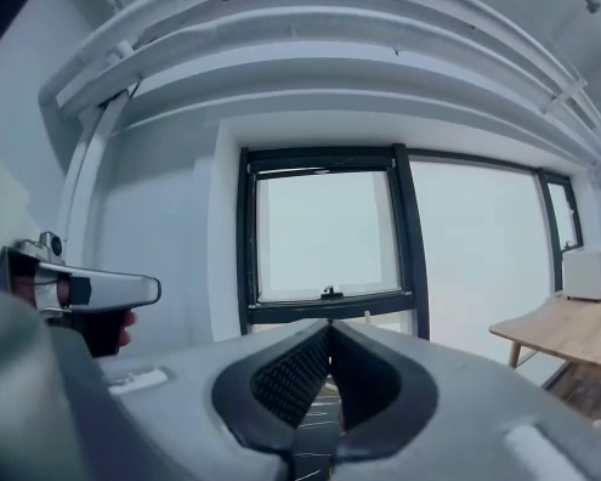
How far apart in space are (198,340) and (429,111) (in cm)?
147.0

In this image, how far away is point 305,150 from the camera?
0.99 m

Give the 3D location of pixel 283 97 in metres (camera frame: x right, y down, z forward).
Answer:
(-0.100, -0.657, 0.718)

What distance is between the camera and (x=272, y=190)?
1.05 m

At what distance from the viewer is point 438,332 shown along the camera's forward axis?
0.84 meters

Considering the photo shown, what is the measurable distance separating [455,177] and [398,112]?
2.231 feet

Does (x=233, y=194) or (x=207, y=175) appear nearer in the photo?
(x=207, y=175)

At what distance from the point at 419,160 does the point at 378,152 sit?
304mm

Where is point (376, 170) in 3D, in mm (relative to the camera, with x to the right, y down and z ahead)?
(438, -408, 955)

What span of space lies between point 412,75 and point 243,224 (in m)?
1.19

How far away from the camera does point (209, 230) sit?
684 millimetres

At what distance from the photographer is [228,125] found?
77.0cm

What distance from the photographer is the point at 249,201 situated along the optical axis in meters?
0.97

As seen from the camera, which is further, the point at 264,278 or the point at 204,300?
the point at 264,278

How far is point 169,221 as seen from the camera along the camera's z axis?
2.279 feet

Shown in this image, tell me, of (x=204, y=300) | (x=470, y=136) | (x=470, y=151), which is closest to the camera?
(x=204, y=300)

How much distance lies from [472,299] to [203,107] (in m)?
1.90

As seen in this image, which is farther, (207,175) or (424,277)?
(424,277)

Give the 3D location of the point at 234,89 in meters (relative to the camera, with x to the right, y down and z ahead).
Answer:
(-0.367, -0.763, 0.763)

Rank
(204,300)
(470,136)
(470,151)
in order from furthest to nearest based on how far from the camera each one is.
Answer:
1. (470,151)
2. (470,136)
3. (204,300)

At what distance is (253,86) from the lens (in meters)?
0.76

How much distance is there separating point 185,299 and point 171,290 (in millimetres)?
72

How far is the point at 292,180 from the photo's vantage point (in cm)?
104.3
